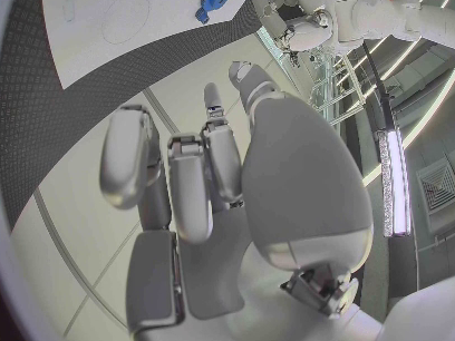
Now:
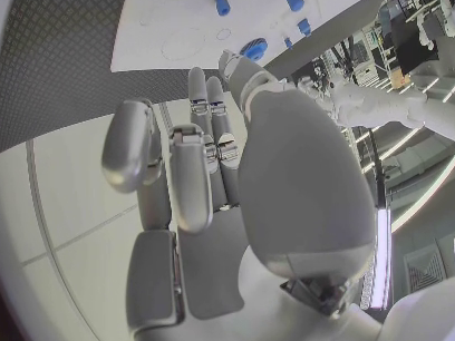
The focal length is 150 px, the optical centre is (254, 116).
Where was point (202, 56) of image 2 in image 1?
[153, 23]
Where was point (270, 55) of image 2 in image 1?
out of view
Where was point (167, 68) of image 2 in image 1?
[122, 54]
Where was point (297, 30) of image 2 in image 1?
out of view
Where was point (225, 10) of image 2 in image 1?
out of view
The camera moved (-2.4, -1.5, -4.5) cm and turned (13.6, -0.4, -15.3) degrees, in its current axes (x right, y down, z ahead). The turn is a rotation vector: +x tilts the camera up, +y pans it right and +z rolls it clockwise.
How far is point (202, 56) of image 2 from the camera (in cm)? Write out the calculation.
Match in image 1: (153, 23)
Lens distortion: too large to triangulate
Depth by eye ~ 24.9 cm
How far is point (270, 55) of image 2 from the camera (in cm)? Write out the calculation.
Match in image 1: out of view, so can't triangulate
Depth by eye ~ 39.9 cm
